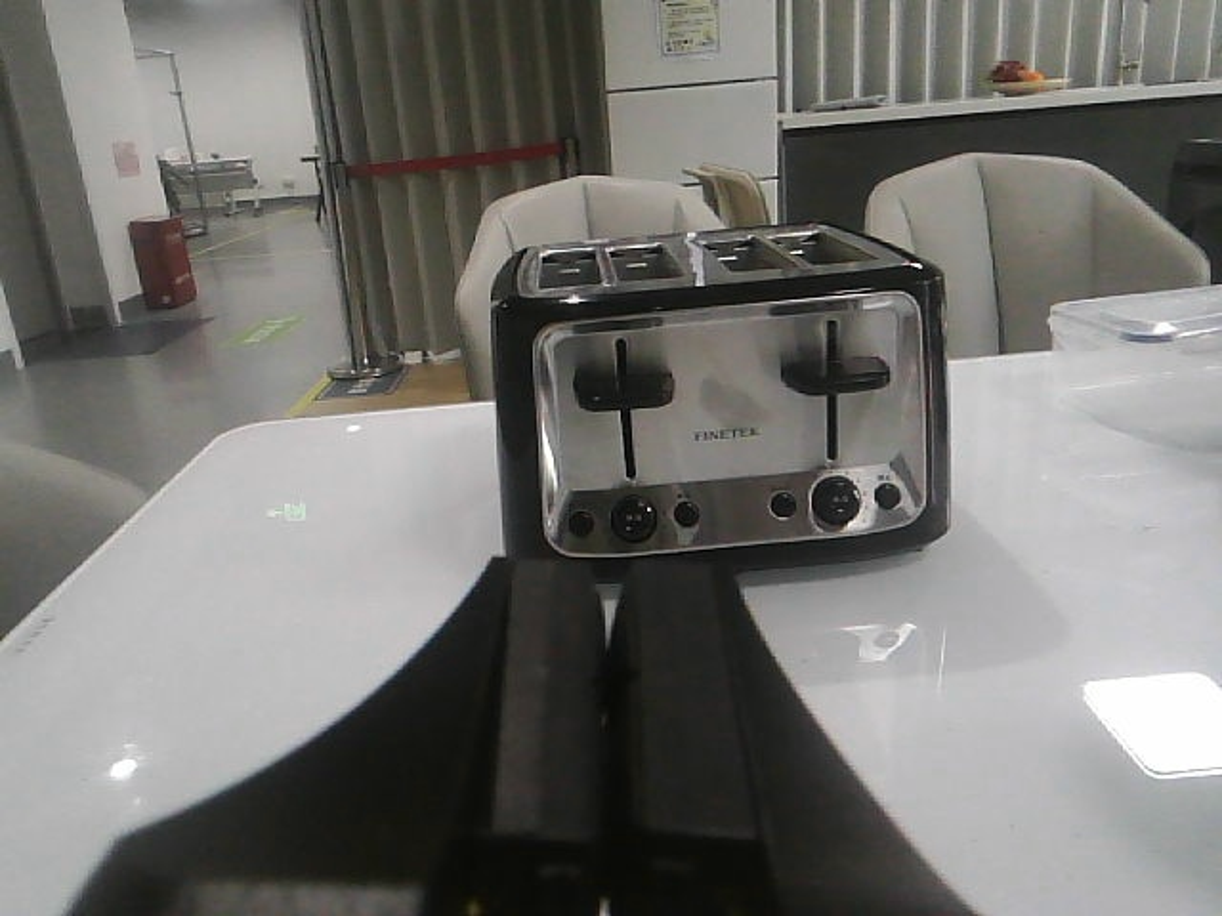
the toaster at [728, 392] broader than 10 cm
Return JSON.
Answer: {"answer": true}
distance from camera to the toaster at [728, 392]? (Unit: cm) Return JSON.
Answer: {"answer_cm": 51.4}
